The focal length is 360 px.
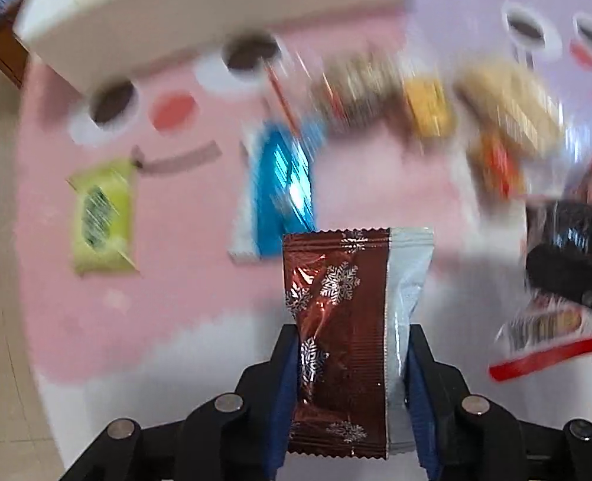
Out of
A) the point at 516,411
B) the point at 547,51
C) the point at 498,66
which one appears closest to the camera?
the point at 516,411

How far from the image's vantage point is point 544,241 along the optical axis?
4.76 inches

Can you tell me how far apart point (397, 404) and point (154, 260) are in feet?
0.526

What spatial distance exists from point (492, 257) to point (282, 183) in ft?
0.427

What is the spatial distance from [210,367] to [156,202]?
104 millimetres

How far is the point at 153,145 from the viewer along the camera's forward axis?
225 mm

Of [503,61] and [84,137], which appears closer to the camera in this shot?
[503,61]

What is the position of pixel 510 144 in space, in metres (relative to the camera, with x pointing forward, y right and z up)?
(0.198, 0.135, 0.063)

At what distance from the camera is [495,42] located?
9.20 inches

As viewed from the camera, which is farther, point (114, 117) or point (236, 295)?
point (114, 117)

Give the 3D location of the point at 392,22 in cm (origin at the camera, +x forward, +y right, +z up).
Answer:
(24.1, 7.0, 17.2)

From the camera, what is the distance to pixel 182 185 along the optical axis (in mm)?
216

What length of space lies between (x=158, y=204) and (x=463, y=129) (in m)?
0.201

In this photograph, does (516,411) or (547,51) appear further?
(547,51)

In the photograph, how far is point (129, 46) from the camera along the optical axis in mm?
212

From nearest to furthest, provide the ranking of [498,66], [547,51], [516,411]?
[516,411] < [498,66] < [547,51]

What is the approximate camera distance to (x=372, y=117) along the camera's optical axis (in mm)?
211

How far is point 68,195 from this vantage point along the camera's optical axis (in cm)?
22.2

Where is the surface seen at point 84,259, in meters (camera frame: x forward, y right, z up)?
(0.209, -0.139, -0.012)

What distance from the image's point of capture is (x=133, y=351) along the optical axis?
0.639ft

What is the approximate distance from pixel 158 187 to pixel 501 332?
0.226 m

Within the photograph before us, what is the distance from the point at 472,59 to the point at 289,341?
0.810 feet

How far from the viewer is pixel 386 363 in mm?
106
